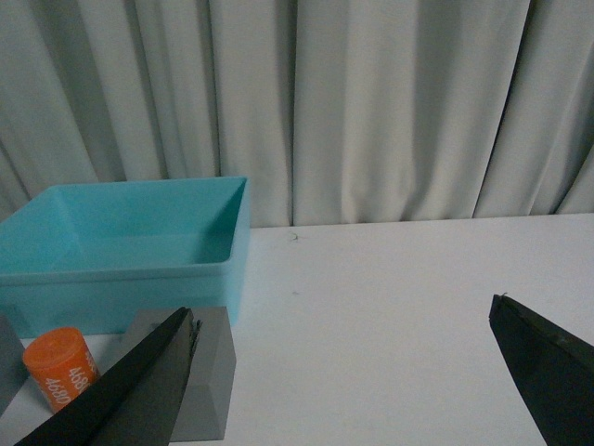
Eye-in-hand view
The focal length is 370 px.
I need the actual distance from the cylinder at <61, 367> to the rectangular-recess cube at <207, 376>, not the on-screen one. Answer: approximately 135mm
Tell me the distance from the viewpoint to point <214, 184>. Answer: approximately 592mm
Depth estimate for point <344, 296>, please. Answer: approximately 499mm
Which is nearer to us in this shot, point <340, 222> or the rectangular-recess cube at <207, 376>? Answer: the rectangular-recess cube at <207, 376>
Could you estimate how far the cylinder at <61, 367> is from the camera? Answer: approximately 319mm
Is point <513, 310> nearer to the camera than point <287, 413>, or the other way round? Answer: point <513, 310>
